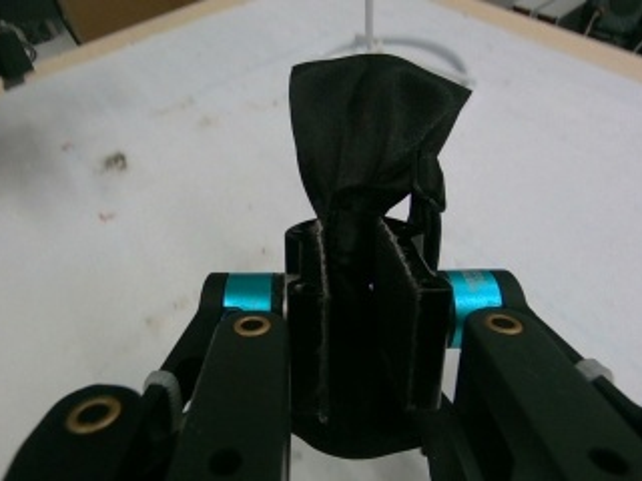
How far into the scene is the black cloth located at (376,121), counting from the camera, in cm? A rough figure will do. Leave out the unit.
11
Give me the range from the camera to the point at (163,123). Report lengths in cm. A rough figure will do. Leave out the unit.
34
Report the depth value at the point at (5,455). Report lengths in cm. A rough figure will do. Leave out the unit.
18
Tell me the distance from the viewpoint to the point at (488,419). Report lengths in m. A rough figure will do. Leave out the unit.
0.07
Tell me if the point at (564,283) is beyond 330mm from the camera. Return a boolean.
False
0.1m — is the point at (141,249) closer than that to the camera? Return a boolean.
False
